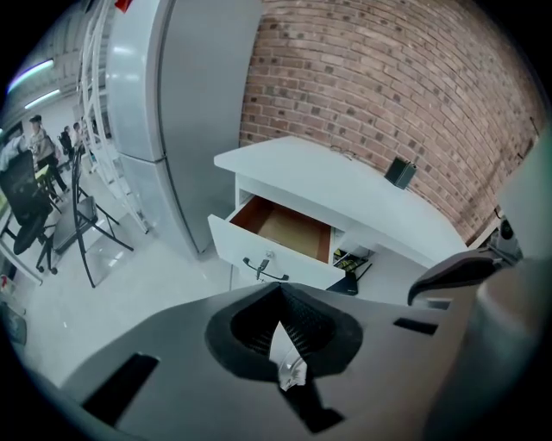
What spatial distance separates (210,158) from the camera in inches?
22.34

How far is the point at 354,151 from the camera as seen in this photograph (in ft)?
2.01

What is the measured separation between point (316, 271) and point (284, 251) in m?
0.08

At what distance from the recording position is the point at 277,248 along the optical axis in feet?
0.78

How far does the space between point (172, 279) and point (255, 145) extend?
891mm

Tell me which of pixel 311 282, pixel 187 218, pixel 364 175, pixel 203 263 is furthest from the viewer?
pixel 203 263

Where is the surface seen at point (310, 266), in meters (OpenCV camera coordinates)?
(0.062, 0.091, 0.237)

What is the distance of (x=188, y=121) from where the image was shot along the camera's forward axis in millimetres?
358

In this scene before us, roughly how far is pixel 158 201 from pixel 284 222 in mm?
565

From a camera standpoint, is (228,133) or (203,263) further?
(203,263)

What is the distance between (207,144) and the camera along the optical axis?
0.51m

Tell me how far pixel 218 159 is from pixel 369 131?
2.446 ft

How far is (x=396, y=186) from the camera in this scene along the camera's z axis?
0.47 m

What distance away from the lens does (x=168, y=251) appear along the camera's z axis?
753 mm

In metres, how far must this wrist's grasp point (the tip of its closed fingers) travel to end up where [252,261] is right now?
0.20

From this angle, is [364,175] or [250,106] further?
[250,106]

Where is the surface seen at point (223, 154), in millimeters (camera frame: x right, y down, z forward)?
(-123, -148, 269)

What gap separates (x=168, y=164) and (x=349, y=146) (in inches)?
33.43

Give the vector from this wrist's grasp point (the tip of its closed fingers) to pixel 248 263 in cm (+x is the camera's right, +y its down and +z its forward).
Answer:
(-7.9, 5.8, 19.9)

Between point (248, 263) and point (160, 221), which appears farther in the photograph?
point (160, 221)

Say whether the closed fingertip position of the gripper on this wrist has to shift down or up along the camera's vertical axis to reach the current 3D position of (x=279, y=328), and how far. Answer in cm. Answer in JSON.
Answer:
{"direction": "down", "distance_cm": 57.3}

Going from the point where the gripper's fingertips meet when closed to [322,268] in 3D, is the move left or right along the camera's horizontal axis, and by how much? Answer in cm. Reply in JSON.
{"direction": "right", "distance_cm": 7.6}

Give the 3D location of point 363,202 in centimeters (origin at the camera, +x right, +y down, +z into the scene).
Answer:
(18.4, -3.5, 24.9)

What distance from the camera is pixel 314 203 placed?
0.28 metres

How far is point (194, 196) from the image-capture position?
573mm

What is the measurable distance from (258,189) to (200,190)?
0.45m

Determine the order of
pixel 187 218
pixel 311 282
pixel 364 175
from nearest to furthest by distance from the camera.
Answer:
pixel 311 282 < pixel 364 175 < pixel 187 218
